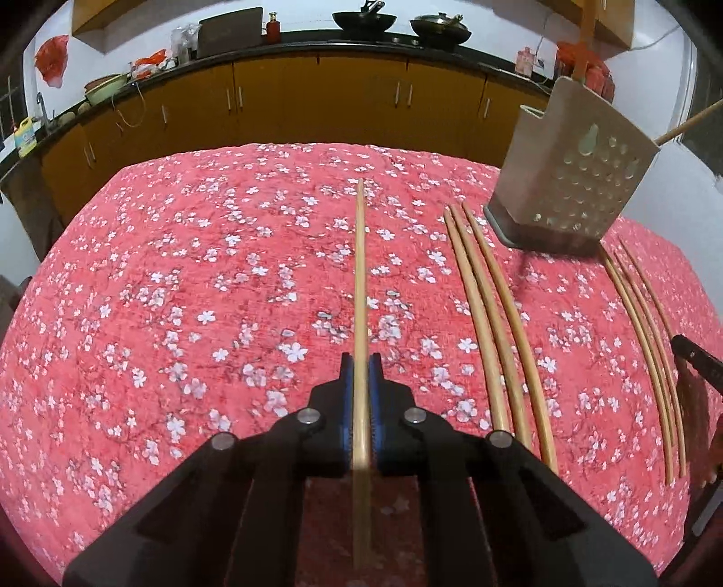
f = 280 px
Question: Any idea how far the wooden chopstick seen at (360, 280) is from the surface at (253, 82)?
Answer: 1.26 metres

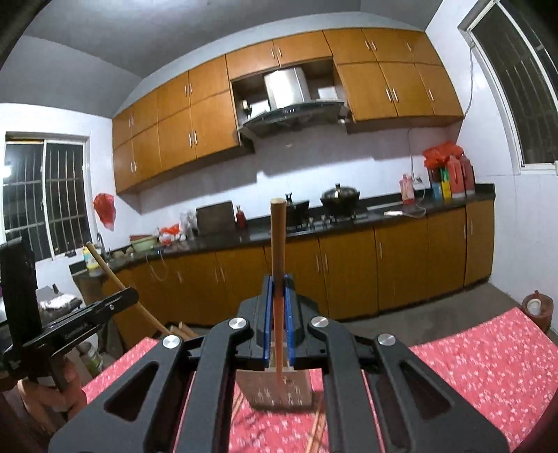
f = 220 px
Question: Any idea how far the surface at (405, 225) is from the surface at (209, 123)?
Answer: 1.70 metres

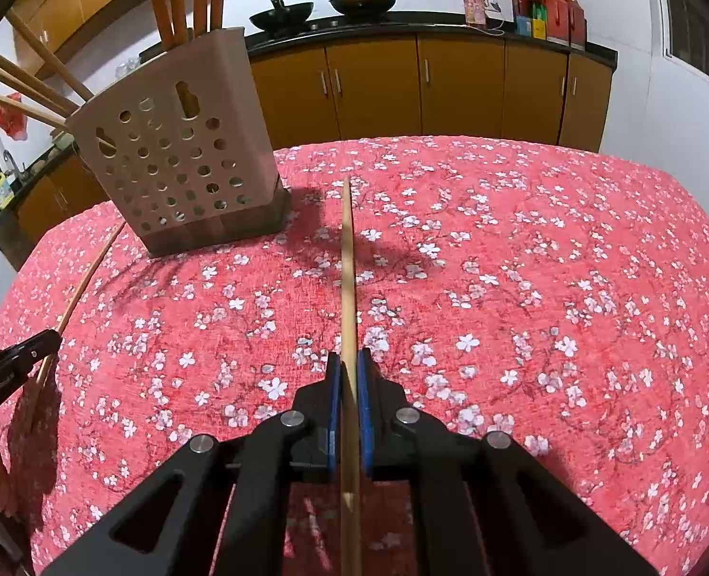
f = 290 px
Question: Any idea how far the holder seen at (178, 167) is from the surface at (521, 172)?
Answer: 0.28 metres

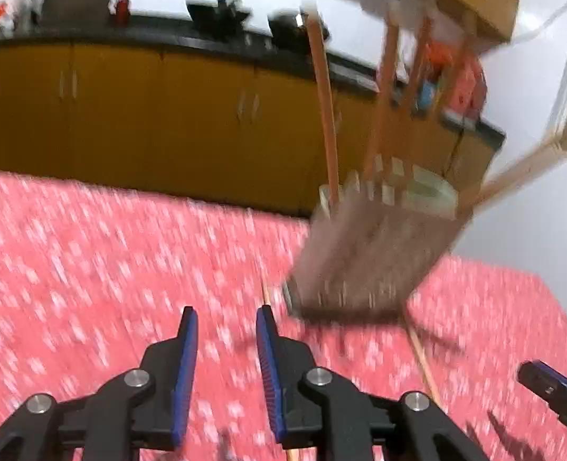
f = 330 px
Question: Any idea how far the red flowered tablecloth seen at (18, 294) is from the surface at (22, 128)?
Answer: 1.33 metres

